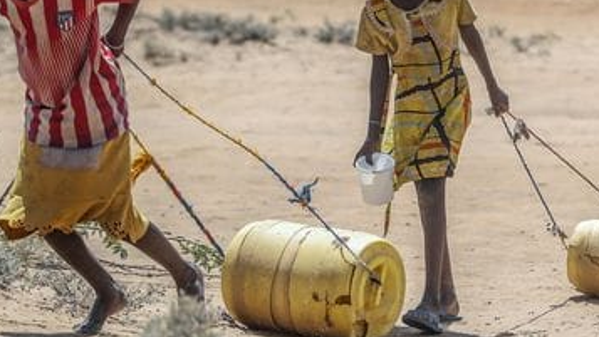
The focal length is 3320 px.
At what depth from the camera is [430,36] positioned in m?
14.4

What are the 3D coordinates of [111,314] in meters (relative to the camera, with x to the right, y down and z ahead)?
(-0.74, 0.57, 13.06)

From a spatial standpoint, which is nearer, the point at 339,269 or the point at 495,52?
the point at 339,269

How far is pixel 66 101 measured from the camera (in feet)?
39.5

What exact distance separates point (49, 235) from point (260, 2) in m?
35.0

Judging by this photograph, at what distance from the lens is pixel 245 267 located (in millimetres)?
13240

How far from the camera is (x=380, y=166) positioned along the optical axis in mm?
13773

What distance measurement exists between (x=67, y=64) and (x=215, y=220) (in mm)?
9413

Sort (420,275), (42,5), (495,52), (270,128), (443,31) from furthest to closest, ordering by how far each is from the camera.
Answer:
(495,52)
(270,128)
(420,275)
(443,31)
(42,5)

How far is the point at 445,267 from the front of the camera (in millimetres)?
15261

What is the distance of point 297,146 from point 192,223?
236 inches

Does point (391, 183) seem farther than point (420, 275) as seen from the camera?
No

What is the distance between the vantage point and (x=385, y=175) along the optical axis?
13726 millimetres

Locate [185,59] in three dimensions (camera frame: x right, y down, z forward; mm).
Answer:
(-1223, -1169, 35557)

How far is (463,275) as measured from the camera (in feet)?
59.9

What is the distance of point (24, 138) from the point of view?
12.5 metres

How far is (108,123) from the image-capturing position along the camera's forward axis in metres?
12.2

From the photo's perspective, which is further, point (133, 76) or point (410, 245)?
point (133, 76)

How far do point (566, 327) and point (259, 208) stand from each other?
7.10 m

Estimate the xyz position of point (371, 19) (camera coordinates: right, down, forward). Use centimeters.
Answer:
(31, -65, 1444)

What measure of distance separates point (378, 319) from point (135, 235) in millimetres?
1266

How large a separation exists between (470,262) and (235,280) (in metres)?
5.84

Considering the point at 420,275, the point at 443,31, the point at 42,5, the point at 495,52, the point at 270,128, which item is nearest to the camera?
the point at 42,5
